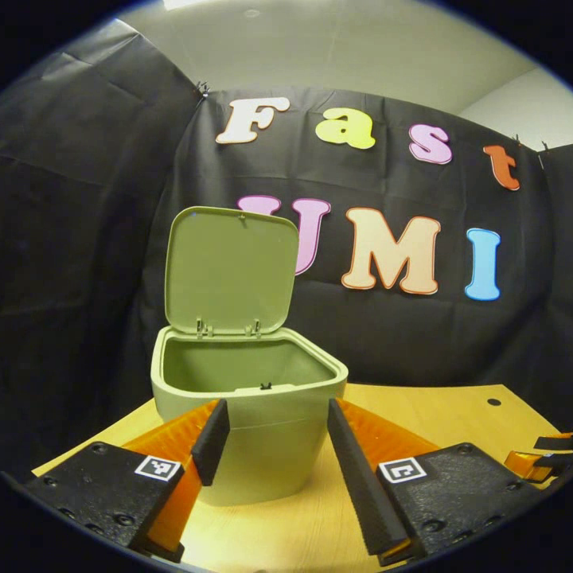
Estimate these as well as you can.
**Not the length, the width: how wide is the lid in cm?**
It's about 17.4 cm across.

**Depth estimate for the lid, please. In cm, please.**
That's 31.6 cm.

